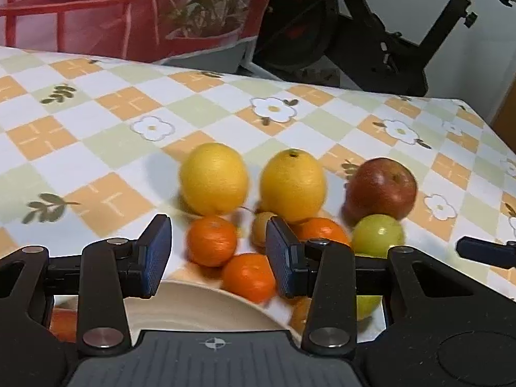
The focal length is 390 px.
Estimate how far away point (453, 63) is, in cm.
127.7
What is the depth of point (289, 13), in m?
1.36
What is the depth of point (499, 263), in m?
0.22
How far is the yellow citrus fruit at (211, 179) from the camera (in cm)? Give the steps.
Actual span ≈ 5.2 cm
Endpoints: (179, 179), (248, 179)
Span in the image = 248 − 179 = 69 px
Distance = focal length × actual span / span in the image = 390 × 5.2 / 69 = 29.4 cm
